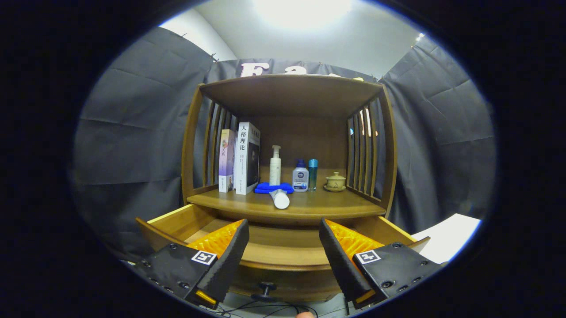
> Compute the depth of the open drawer @ (283, 258) in camera coordinates.
about 25.8 cm
> What is the true 3D distance from the white tube @ (280, 198) to the slim teal bottle @ (312, 174)?
about 25.1 cm
> Please tell me the depth of the spot at pixel (323, 209) as seen from the camera.
about 33.6 cm
